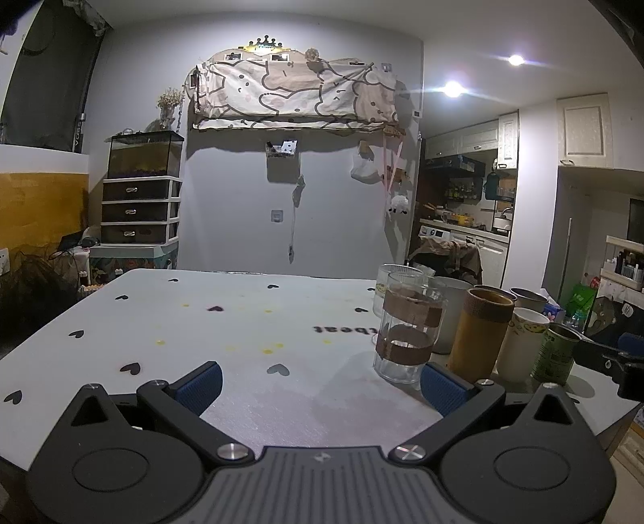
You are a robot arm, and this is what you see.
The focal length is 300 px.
**How far is the spot at column 387, row 211 from me, looking through this camera, in meters? Digits only.**
1.36

**Please identify which of the spot at column 348, row 250 and the spot at column 100, row 263 is nearest the camera.**
spot at column 100, row 263

**Which one is closer to the lens, the spot at column 329, row 403 or the spot at column 502, row 275, in this image?**
spot at column 329, row 403

